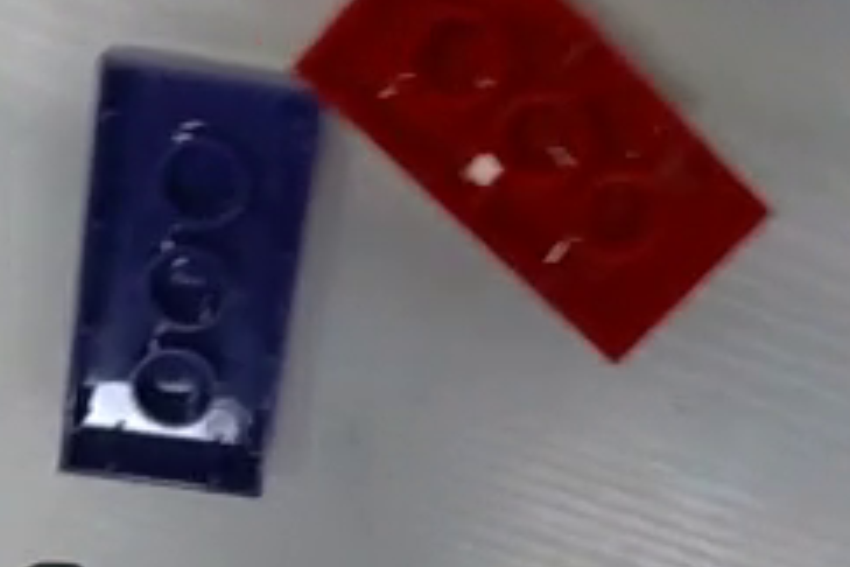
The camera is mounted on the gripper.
Input: To move the view from the red lego at (456,61) over to the purple-blue lego at (201,173), should the frame pan left or right?
Output: left
Input: Is the purple-blue lego at (201,173) the wrong answer to 'which is more to the left in this image, the purple-blue lego at (201,173) or the red lego at (456,61)?'
Output: no
